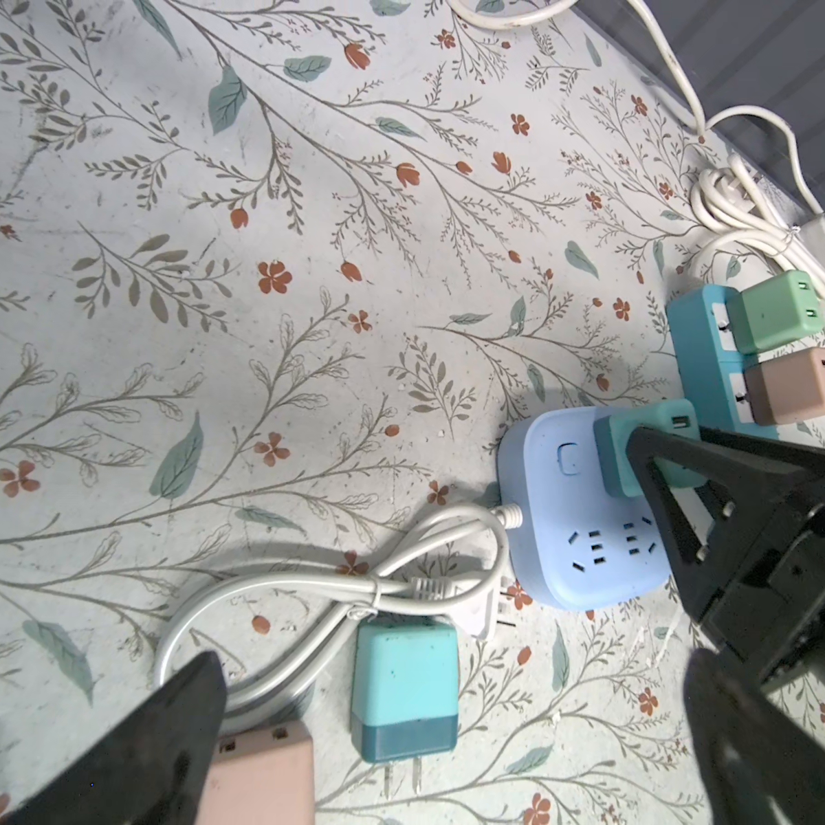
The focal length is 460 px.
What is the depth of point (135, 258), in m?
0.20
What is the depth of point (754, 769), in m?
0.07
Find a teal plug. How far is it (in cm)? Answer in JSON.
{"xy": [669, 416], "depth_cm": 22.3}
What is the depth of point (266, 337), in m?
0.22
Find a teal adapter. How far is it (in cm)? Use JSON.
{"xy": [404, 683], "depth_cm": 19.0}
